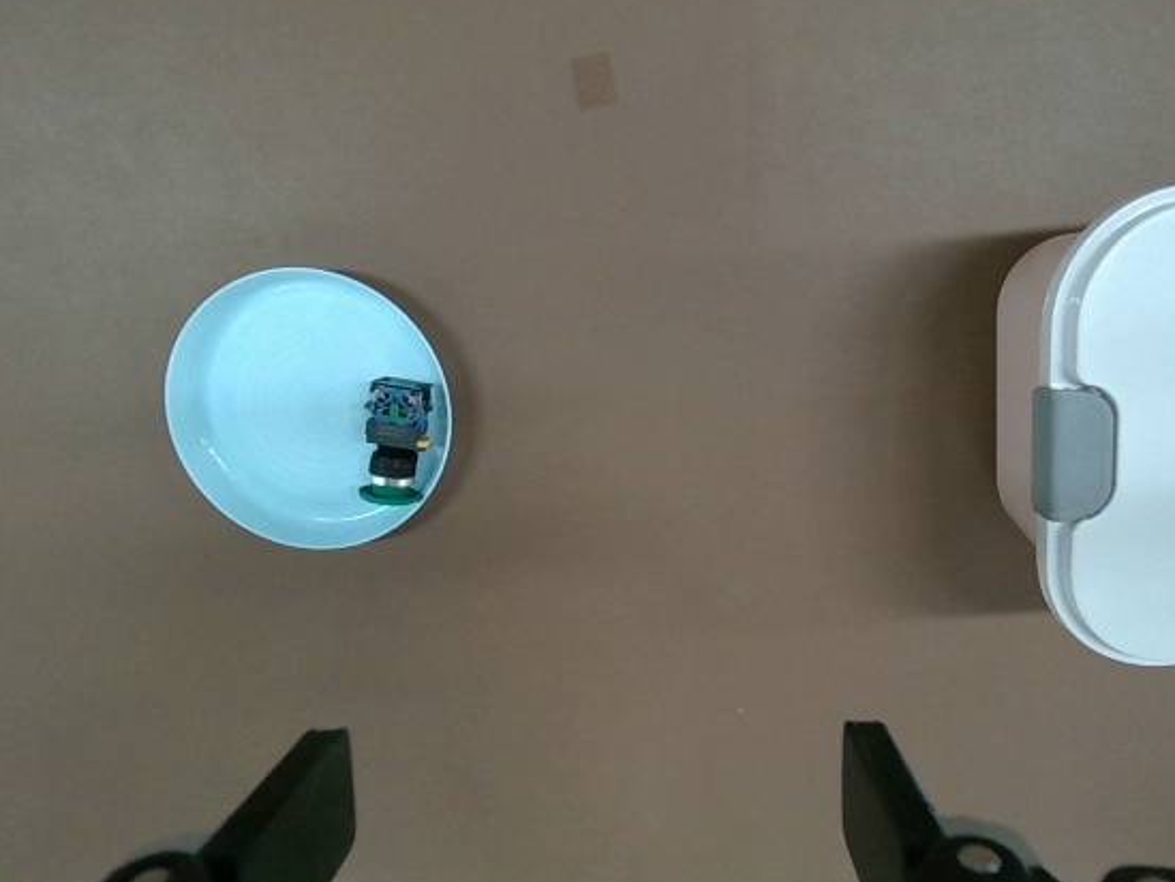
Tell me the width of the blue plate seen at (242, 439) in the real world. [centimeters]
18.5 cm
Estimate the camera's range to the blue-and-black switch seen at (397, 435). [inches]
20.4 in
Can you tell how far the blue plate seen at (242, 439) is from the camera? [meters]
0.549 m
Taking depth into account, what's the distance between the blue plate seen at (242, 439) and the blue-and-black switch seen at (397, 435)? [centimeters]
11.6 cm
